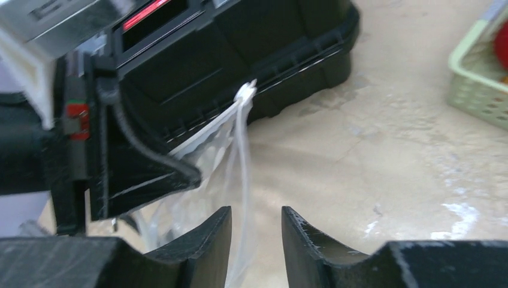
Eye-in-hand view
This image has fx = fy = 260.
the basket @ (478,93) left/right of gripper	Right.
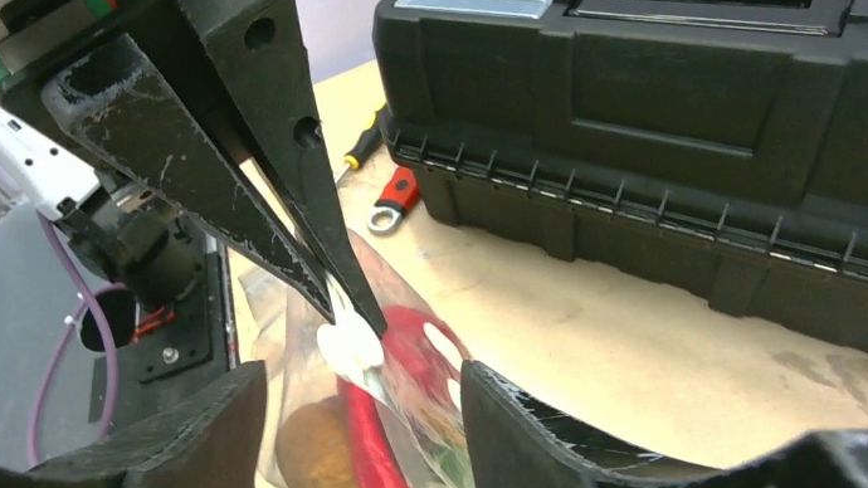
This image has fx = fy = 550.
the red-handled wrench left/right of gripper	Right.
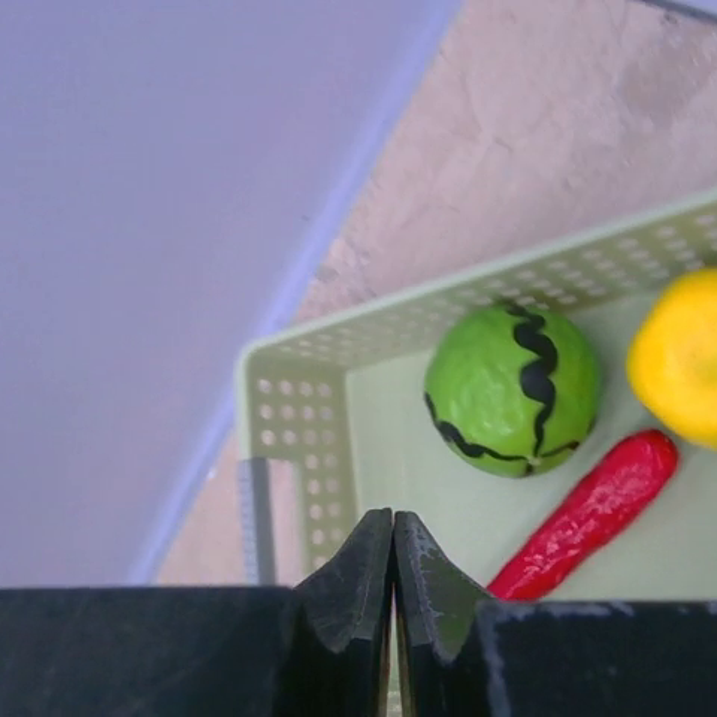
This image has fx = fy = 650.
the red pepper left/right of gripper	Right.
